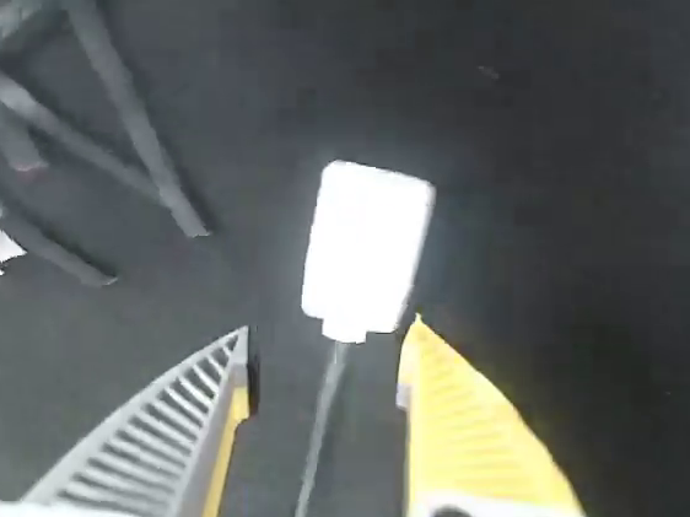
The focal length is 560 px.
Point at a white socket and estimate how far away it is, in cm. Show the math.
Pixel: (368, 243)
Opposite edges: (344, 341), (381, 169)
Apparent size = sqrt((381 - 344)^2 + (341 - 169)^2) = 176 px
True size ≈ 5.1 cm
Distance from the camera = focal length * true size / apparent size = 560 * 5.1 / 176 = 16.2 cm
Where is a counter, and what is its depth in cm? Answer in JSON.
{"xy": [567, 118], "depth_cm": 17.6}
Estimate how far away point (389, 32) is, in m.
0.181
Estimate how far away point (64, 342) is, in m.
0.215
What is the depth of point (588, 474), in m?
0.190
